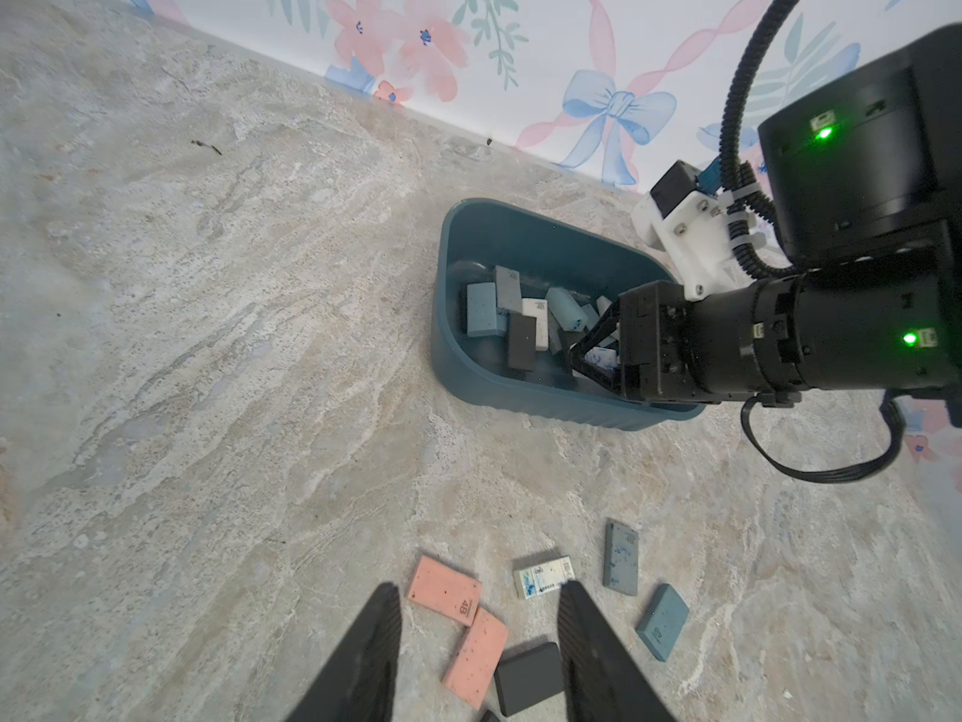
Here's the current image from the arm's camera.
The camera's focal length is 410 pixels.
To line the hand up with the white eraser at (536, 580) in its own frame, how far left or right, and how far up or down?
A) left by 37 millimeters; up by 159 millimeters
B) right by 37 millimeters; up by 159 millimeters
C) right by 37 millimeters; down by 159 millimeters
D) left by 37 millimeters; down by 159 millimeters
C) right by 37 millimeters; down by 159 millimeters
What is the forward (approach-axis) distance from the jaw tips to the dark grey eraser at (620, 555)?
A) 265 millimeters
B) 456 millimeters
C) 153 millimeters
C) 153 millimeters
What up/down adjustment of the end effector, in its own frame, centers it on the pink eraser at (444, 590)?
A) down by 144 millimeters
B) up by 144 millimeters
A) down by 144 millimeters
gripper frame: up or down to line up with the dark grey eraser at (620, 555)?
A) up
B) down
B) down
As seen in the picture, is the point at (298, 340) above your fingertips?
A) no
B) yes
B) yes
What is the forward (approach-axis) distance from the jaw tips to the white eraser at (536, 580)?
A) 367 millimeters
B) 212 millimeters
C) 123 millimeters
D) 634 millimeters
C) 123 millimeters
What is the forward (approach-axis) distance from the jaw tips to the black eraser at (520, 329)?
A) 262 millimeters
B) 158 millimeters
A) 262 millimeters
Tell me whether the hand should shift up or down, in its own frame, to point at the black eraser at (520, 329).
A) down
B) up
A) down
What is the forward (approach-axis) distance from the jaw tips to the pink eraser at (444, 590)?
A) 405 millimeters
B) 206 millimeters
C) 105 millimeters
C) 105 millimeters
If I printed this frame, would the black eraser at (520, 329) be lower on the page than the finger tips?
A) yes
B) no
B) no
